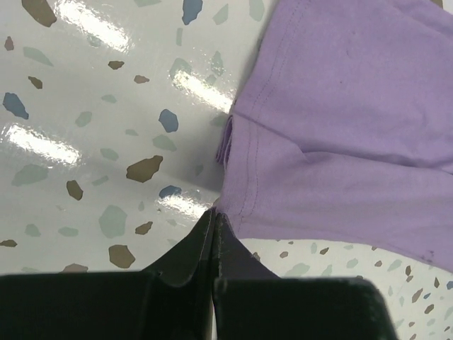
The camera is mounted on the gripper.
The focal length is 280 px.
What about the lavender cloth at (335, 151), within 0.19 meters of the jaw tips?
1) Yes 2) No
1
